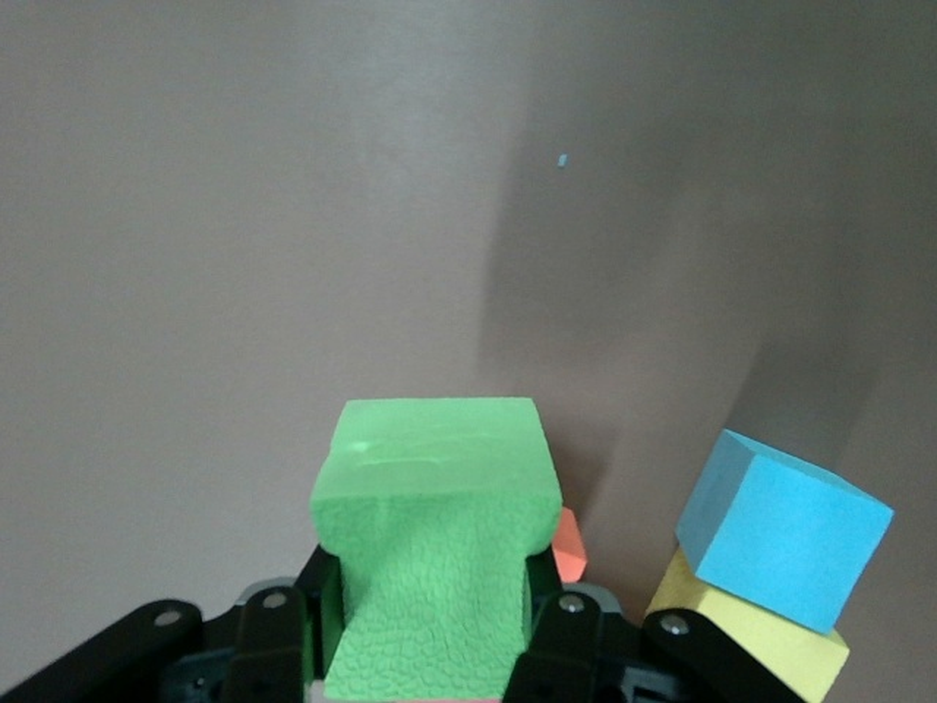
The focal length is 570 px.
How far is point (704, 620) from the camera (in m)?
0.109
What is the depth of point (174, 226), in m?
0.294
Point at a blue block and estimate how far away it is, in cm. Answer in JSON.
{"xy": [776, 530], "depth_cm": 23.6}
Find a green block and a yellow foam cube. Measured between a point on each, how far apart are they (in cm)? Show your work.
Green block: pixel (437, 491), depth ~ 13.5 cm
Yellow foam cube: pixel (805, 658), depth ~ 24.0 cm
Gap across the image ~ 17.9 cm
Depth gap = 24.0 - 13.5 = 10.5 cm
Distance = sqrt(gap across the image**2 + depth gap**2) = sqrt(17.9**2 + 10.5**2) = 20.8 cm
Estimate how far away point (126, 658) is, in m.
0.096
